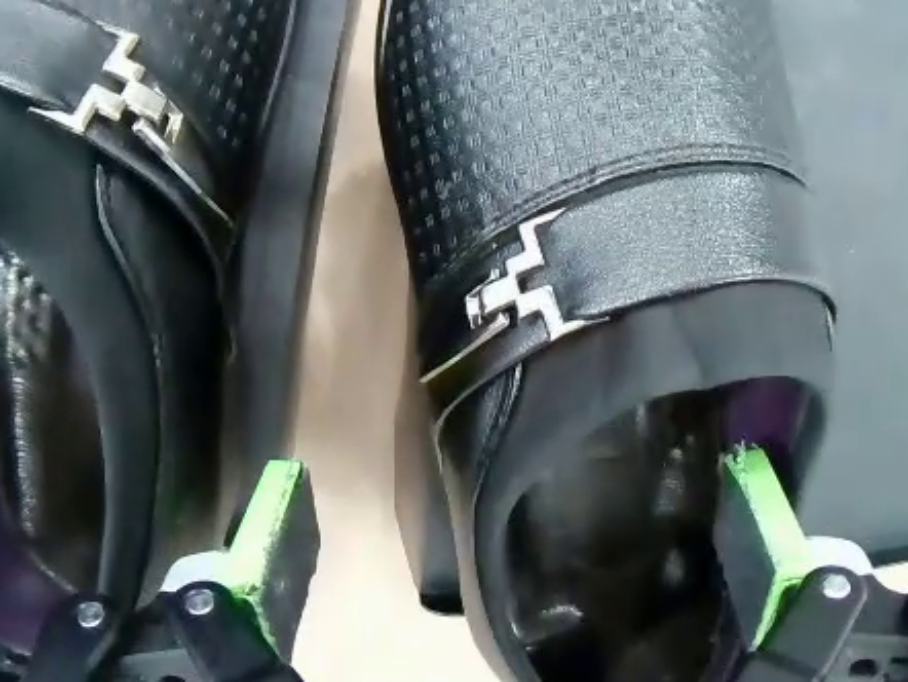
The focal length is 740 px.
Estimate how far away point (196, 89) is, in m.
0.13
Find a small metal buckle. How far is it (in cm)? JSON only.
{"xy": [500, 302], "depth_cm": 13.4}
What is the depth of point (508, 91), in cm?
14.6
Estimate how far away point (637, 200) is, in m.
0.13
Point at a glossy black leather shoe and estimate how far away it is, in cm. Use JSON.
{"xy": [586, 116], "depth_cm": 13.9}
